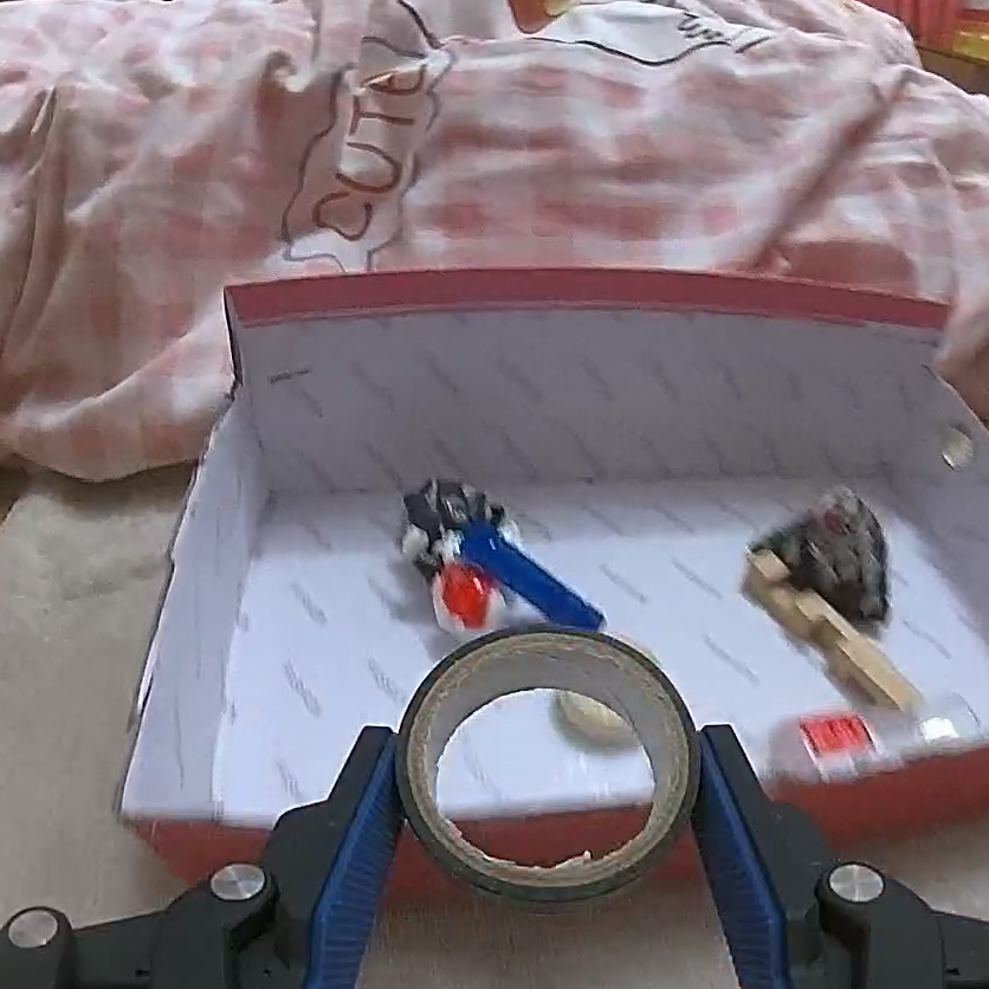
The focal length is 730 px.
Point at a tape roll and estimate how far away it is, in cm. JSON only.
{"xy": [498, 666], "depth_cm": 12.3}
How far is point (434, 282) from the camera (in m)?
0.22
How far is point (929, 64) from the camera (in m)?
1.81
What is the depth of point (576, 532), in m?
0.27
